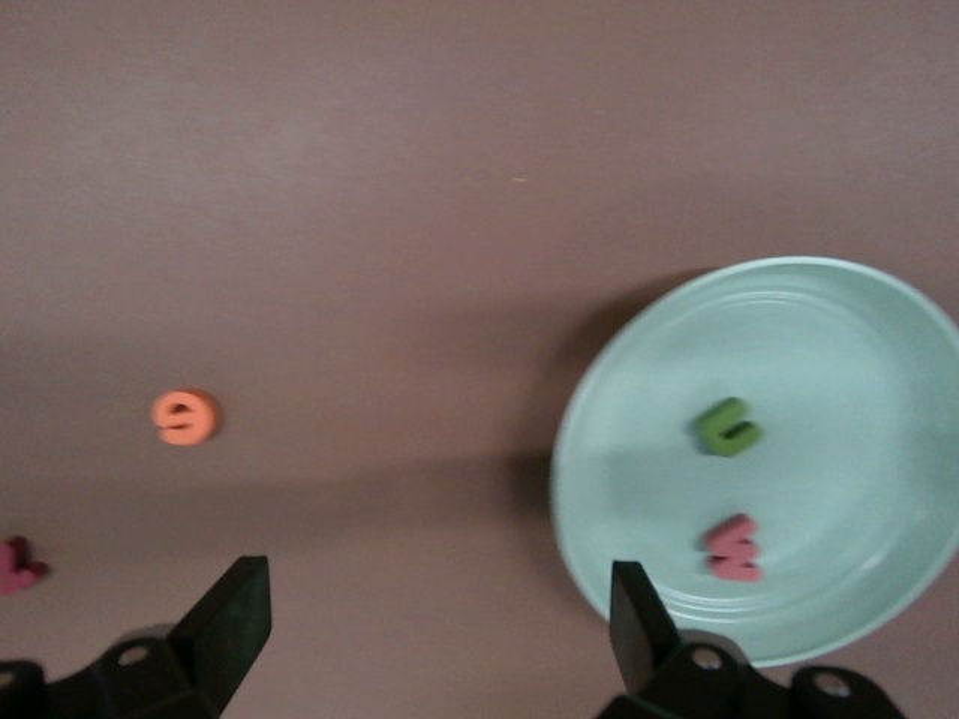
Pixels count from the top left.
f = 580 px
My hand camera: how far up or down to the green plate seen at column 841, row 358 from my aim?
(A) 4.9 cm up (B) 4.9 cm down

A

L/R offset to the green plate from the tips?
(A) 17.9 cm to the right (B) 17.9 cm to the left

A

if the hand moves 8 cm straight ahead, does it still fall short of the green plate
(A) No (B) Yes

B

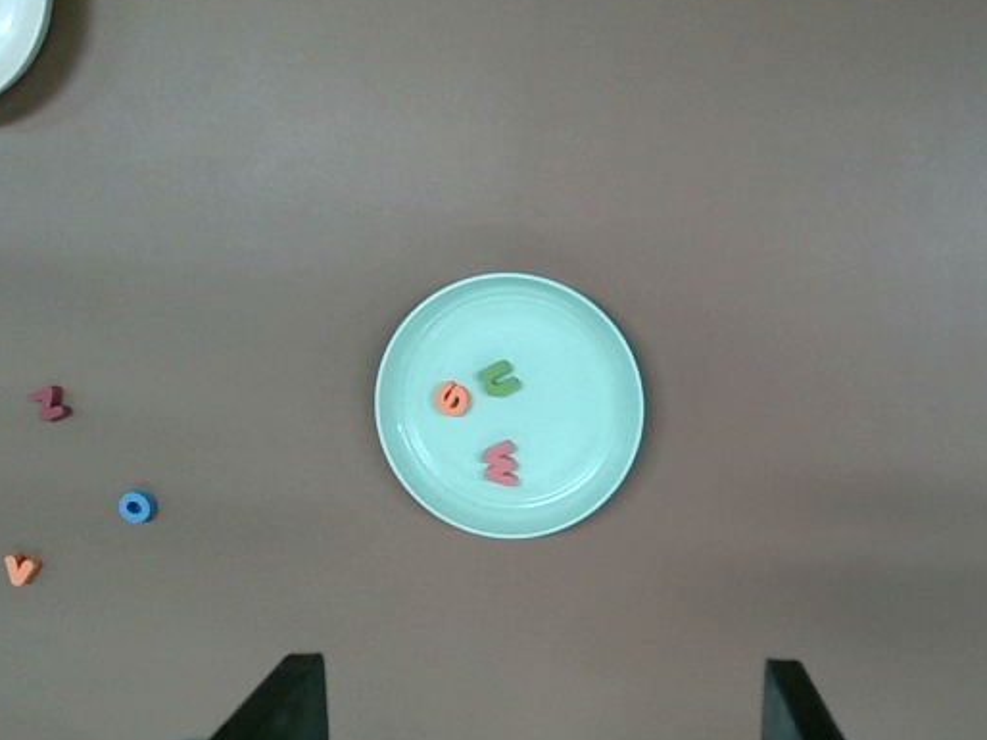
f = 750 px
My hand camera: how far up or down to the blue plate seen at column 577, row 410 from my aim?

0.8 cm up

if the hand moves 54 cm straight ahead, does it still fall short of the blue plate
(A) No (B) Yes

A

